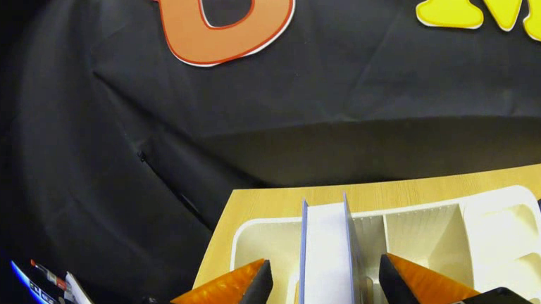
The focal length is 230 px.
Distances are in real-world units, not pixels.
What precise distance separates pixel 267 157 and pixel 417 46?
14.08 inches

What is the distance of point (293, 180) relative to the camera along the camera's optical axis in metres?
0.48

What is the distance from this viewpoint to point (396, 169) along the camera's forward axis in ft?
1.26

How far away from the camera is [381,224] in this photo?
0.18m

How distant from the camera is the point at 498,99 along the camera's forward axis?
0.22m

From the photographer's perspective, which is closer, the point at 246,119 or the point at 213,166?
the point at 246,119

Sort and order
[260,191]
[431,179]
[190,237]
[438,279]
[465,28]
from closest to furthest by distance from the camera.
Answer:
[438,279], [465,28], [431,179], [260,191], [190,237]

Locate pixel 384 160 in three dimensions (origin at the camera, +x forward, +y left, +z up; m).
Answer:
(0.378, -0.212, -0.016)

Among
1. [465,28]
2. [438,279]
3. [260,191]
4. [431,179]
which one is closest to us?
[438,279]

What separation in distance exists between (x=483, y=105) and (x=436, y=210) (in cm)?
26.8

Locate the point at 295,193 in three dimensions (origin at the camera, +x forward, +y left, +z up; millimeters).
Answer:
(462, -51, -99)

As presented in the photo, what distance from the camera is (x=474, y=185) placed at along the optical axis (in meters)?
0.30

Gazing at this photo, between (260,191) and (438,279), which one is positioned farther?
(260,191)

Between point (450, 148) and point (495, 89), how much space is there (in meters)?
0.16

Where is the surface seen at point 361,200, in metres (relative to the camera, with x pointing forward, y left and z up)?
(0.390, -0.170, -0.105)

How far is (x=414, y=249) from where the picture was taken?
212 mm

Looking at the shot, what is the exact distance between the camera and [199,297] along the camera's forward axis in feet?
0.29

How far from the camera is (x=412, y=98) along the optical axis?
0.955 feet

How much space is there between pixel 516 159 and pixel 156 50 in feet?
2.69

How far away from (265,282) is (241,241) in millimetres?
97

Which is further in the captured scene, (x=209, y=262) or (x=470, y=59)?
(x=209, y=262)

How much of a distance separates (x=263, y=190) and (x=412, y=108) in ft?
1.18

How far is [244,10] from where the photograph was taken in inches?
11.33
